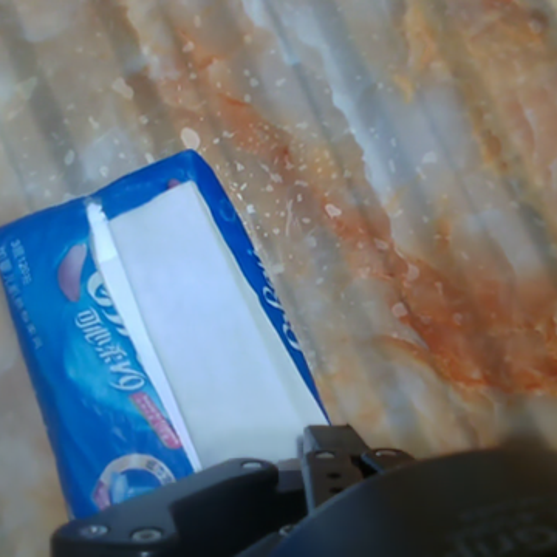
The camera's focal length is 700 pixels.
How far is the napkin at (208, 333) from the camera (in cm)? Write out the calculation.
Actual size: about 4.3 cm
Edge pixels: (159, 361), (261, 305)
Apparent size = sqrt((261 - 159)^2 + (361 - 305)^2) = 116 px
Distance from the camera = focal length * actual size / apparent size = 700 * 4.3 / 116 = 25.9 cm
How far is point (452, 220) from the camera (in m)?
0.313
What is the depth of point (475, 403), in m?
0.305
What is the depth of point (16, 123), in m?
0.321
